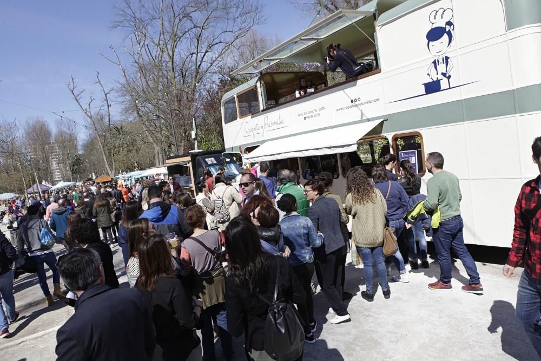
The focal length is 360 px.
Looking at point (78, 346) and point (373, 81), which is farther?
point (373, 81)

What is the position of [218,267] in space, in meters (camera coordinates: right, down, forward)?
(-0.53, 0.89, 3.68)

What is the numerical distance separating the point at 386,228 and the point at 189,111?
26.3 metres

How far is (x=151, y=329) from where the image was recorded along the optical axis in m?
2.26

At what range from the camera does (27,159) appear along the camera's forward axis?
3209 cm

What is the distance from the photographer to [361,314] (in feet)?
15.0

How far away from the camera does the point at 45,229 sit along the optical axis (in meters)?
6.15

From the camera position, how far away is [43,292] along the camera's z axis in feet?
22.1

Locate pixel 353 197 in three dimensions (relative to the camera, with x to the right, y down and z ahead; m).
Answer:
(1.07, 0.22, 4.68)

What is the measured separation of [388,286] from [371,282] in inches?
10.3

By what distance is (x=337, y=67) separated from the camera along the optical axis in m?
8.24

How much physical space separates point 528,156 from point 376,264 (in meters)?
2.64

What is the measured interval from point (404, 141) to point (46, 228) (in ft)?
21.8

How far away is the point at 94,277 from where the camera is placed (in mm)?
2072

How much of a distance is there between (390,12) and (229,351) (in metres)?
6.13

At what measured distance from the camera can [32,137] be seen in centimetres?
4191

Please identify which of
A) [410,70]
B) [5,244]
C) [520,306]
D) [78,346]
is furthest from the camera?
[410,70]

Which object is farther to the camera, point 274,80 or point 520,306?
point 274,80

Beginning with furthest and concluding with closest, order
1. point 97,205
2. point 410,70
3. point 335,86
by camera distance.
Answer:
point 97,205, point 335,86, point 410,70

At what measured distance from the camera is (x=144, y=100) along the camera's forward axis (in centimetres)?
3116

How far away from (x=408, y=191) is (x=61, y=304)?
6433mm

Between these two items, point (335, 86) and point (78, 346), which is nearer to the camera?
point (78, 346)

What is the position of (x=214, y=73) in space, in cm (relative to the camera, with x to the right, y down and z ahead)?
(-459, -879, 2958)
